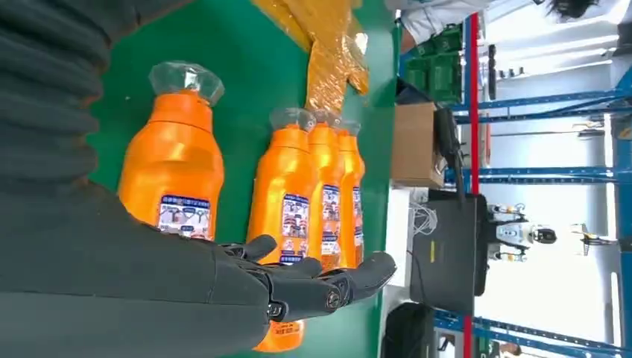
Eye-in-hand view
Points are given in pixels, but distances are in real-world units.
**Question:** need distance pixel <326, 44> to pixel <419, 201>
**Answer:** 730mm

**Question:** Pixel <335, 165> or pixel <151, 183>: which one is farther away from the camera?
**Answer:** pixel <335, 165>

**Question:** In this picture, how far from the camera is pixel <326, 44>?
**Answer:** 562mm

